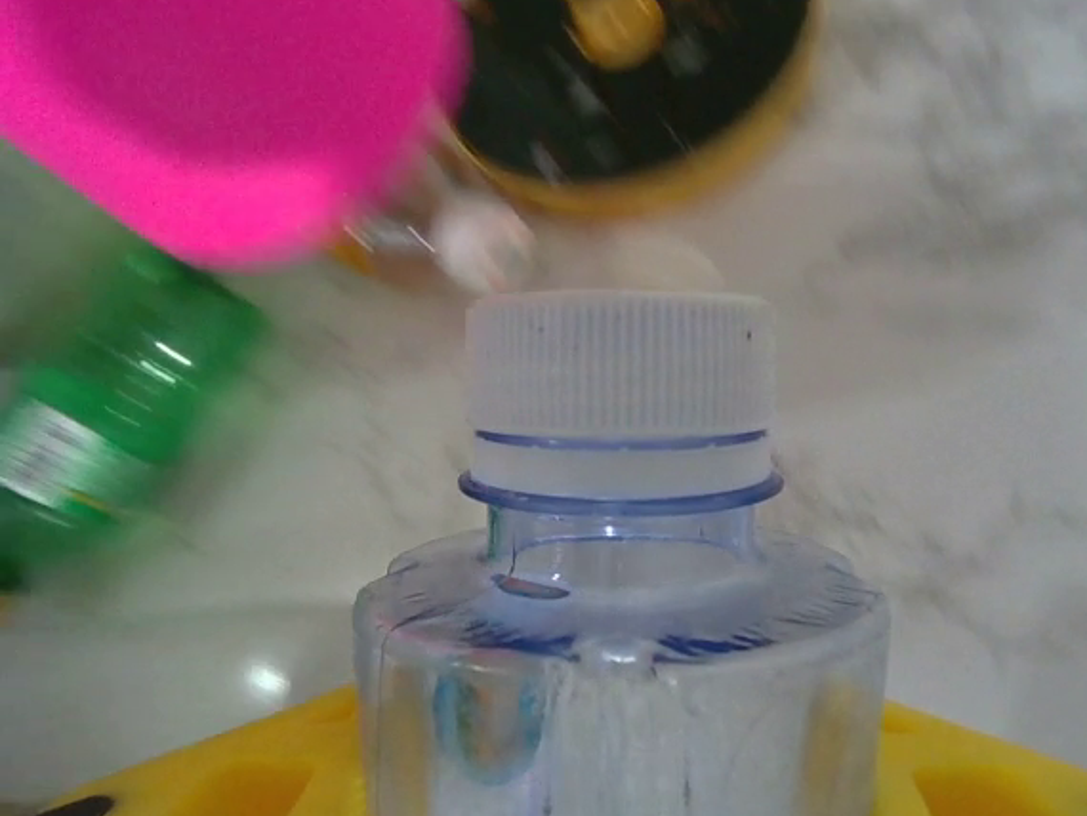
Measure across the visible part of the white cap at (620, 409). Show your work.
Actual size ≈ 1.9 cm
Edges: (620, 292), (620, 498)
Apparent size = 498 − 292 = 206 px
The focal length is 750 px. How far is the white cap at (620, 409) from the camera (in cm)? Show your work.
Depth = focal length × actual size / apparent size = 750 × 1.9 / 206 = 6.9 cm
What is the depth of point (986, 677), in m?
0.219
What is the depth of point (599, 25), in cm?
28.8
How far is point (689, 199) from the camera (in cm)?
28.0
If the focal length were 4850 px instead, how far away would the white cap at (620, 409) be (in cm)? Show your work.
Depth = focal length × actual size / apparent size = 4850 × 1.9 / 206 = 44.7 cm
